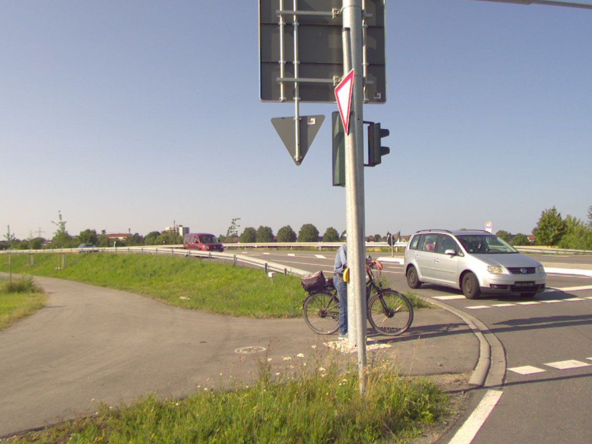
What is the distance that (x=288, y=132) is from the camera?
753cm

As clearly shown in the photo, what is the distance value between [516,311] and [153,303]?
9464 mm

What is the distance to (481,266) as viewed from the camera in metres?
11.6

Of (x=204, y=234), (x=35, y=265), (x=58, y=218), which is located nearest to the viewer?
(x=204, y=234)

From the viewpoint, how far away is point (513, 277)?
11254 mm

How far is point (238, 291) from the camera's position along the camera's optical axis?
15270 millimetres

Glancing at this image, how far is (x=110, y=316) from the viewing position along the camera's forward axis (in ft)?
36.8

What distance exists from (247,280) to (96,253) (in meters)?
34.9

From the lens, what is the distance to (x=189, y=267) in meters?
27.0

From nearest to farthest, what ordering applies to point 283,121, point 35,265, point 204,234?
point 283,121
point 204,234
point 35,265

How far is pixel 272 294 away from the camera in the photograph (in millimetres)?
14358

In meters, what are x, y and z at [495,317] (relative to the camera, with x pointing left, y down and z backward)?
(-3.55, 1.65, -8.98)

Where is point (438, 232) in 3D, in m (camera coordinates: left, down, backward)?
(-3.85, 0.26, -13.59)

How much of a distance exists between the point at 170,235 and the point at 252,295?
206 feet

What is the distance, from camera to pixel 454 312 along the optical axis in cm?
952

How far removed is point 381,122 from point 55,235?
51923 mm

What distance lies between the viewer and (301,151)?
743 centimetres

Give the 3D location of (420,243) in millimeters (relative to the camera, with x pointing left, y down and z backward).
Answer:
(-3601, 596, -14453)

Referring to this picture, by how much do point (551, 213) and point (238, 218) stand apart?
115 ft

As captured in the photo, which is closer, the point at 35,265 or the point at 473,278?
the point at 473,278

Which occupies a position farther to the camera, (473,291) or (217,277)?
(217,277)

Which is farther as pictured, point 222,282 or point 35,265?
point 35,265

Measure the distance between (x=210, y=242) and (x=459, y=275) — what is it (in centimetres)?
2538
